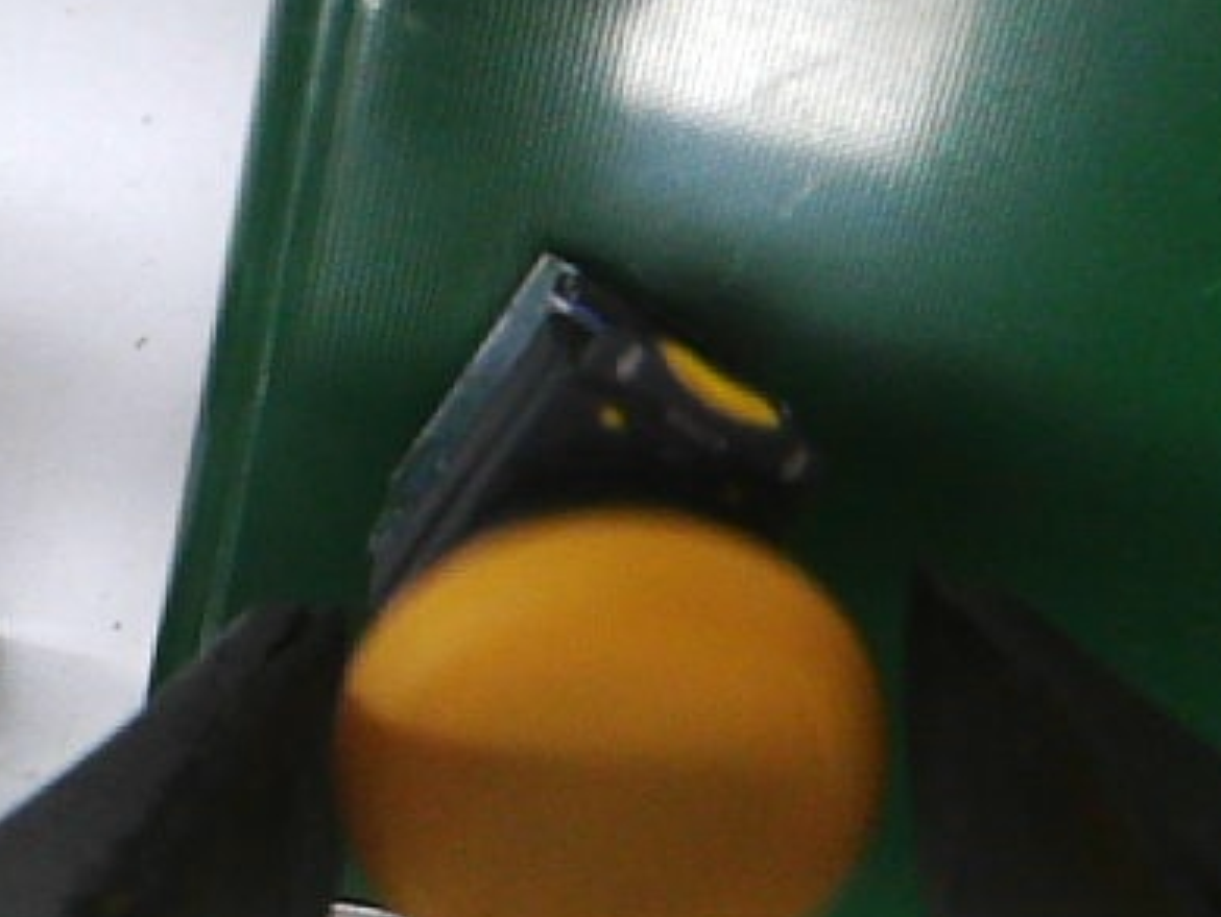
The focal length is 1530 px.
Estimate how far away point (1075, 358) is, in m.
0.18
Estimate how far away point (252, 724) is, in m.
0.10
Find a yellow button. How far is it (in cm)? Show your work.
Pixel: (612, 718)
Opposite edges: (339, 757), (881, 757)
Span in the image = 881 - 339 = 542 px
Physical span ≈ 4.1 cm
Distance = focal length × physical span / span in the image = 1530 × 4.1 / 542 = 11.6 cm
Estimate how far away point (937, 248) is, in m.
0.17
